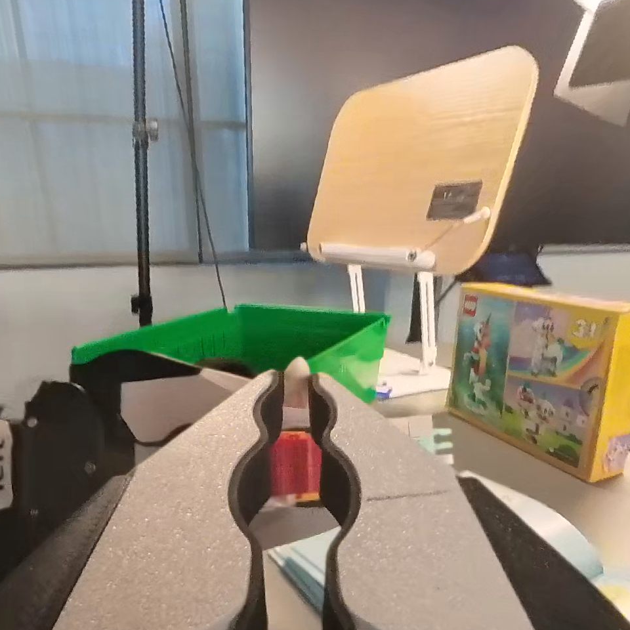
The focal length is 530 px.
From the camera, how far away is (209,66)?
9.762ft

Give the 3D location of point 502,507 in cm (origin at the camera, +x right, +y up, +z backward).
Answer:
(3.2, -3.3, -8.6)

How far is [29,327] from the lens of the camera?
8.953ft

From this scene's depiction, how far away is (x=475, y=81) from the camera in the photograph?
2.174 feet

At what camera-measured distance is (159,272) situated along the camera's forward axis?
9.583ft

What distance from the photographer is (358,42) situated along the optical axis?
1661 millimetres

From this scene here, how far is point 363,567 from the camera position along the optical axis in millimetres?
72

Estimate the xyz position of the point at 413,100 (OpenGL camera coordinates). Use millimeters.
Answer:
(121, 254, -738)

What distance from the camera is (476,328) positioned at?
0.554 meters

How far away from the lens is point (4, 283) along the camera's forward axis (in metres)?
2.676

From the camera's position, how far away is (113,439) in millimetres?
212

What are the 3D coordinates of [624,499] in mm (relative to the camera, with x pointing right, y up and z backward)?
(243, -147, -401)
